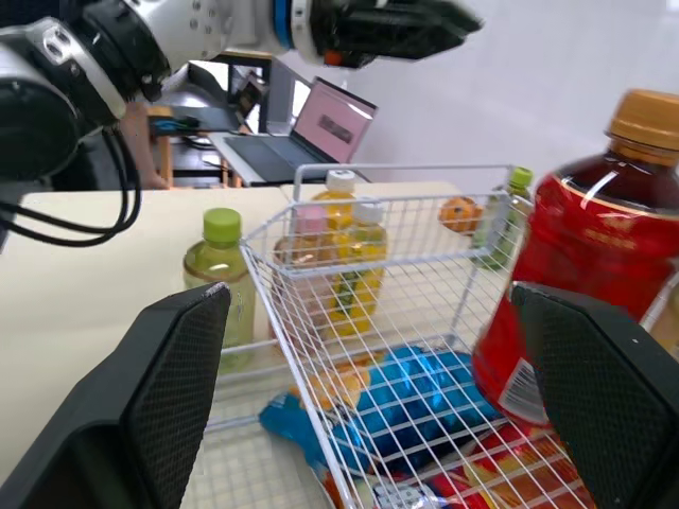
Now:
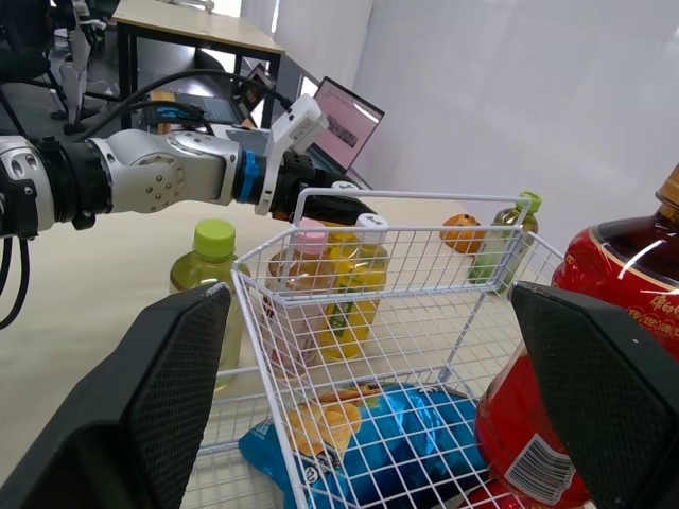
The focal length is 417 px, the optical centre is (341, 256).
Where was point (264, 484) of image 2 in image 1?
[285, 451]
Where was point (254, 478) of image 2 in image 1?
[275, 448]
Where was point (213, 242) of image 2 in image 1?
[221, 228]
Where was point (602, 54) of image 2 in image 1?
[583, 30]
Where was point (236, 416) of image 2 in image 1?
[254, 391]
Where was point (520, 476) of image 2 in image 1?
[512, 401]
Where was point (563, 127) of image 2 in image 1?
[552, 105]
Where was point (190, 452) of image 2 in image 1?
on the gripper
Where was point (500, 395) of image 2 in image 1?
[490, 332]
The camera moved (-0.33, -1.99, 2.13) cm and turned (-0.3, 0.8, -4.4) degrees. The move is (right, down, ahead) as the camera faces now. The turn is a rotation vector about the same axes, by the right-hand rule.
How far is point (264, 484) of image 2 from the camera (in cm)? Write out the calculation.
Match in image 1: (285, 451)
Lens distortion: small
Corrected for the turn = (285, 451) rotated by (0.3, -0.8, 4.4) degrees = (264, 444)
Shift in y = 444 − 484 = -40 px
Pixels from centre = 444 − 256 = 188 px
Depth = (focal length × move down − pixels from centre × move ahead) / shift = (417 × (-1.99) − 188 × 2.13) / (-40) = (-829.83 − 400.44) / (-40) = -1230.27 / (-40) = 30.8 cm
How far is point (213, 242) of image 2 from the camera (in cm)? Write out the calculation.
Match in image 1: (221, 228)
Lens distortion: small
Corrected for the turn = (221, 228) rotated by (0.3, -0.8, 4.4) degrees = (217, 216)
Shift in y = 216 − 242 = -26 px
Pixels from centre = 216 − 256 = -40 px
Depth = (focal length × move down − pixels from centre × move ahead) / shift = (417 × (-1.99) − (-40) × 2.13) / (-26) = (-829.83 − (-85.2)) / (-26) = -744.63 / (-26) = 28.6 cm
